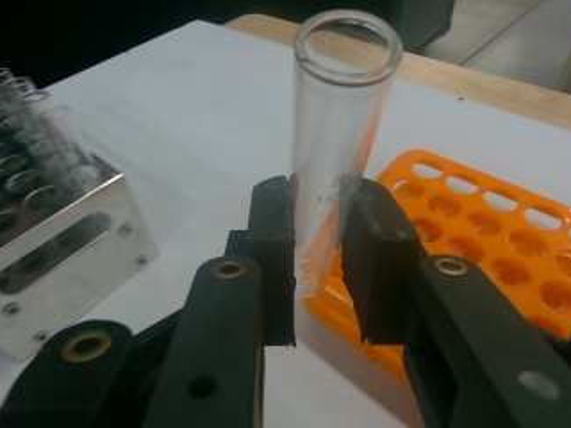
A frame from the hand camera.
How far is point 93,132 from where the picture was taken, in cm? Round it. 38 centimetres
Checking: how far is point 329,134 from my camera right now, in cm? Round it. 7 centimetres
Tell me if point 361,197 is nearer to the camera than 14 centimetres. Yes
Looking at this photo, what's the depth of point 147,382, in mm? 62 millimetres
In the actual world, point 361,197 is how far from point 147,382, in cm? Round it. 6 centimetres
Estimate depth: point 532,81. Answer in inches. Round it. 66 inches
